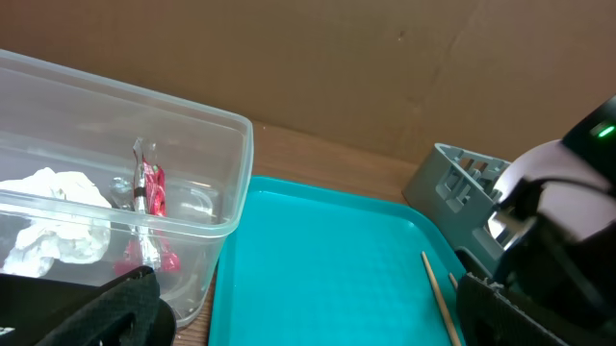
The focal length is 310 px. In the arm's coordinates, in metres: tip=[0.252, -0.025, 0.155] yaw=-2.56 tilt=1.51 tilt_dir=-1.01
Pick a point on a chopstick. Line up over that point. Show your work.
Chopstick: at (446, 315)
Where the gripper would land: below the image
Error right in the image ~ 0.210 m
Error up in the image ~ 0.145 m
Image right, in the arm's axes = (cos(yaw), sin(yaw)) = (cos(-2.56), sin(-2.56)) = (-0.836, -0.549)
Image up, in the arm's axes = (-sin(yaw), cos(yaw)) = (0.549, -0.836)
Move = error right * image right + error up * image up = 0.210 * (-0.836, -0.549) + 0.145 * (0.549, -0.836) = (-0.096, -0.237) m
New position = tip + move = (0.252, -0.025) + (-0.096, -0.237) = (0.156, -0.262) m
Distance to move = sqrt((-0.096)**2 + (-0.237)**2) = 0.256 m
Lined up before moving (within 0.02 m)? 0.256 >= 0.02, so no
